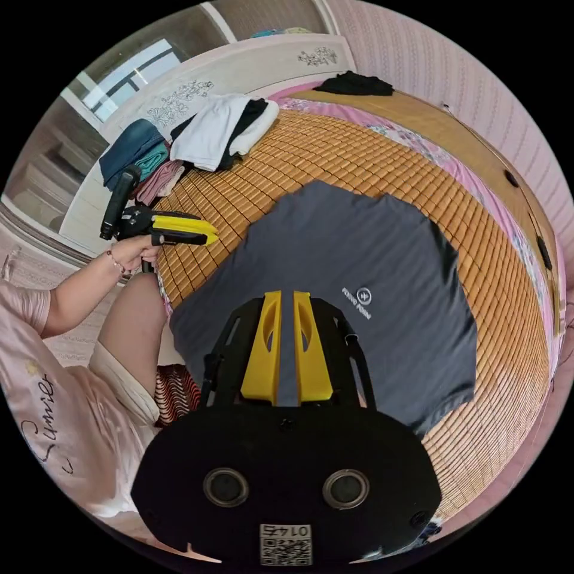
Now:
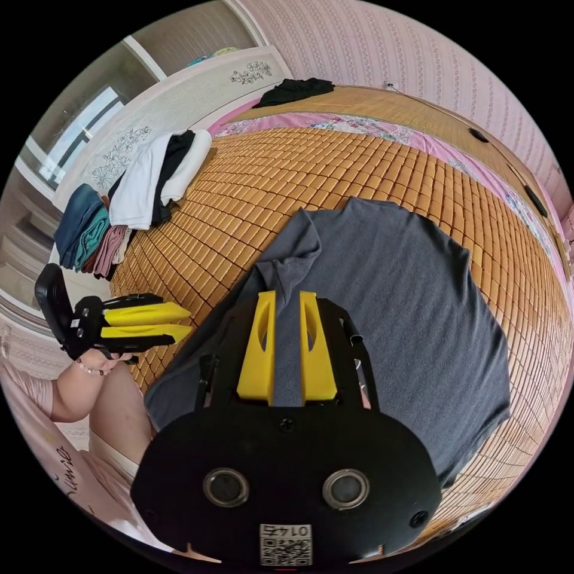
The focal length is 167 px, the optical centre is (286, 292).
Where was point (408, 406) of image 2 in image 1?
[396, 340]
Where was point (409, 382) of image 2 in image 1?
[399, 322]
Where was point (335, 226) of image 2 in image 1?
[371, 210]
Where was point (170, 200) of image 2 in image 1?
[236, 153]
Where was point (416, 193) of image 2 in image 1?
[434, 205]
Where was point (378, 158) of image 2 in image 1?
[414, 171]
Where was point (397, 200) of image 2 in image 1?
[418, 205]
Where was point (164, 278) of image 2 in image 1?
[223, 213]
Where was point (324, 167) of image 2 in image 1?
[371, 165]
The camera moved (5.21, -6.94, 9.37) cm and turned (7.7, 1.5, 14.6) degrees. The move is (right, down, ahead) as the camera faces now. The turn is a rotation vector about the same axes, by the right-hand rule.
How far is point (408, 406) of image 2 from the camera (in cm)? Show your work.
Same point in image 1: (396, 340)
Lens distortion: too large to triangulate
Depth by eye ≈ 13.6 cm
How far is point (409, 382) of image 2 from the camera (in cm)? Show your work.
Same point in image 1: (399, 322)
Lens distortion: too large to triangulate
Depth by eye ≈ 14.5 cm
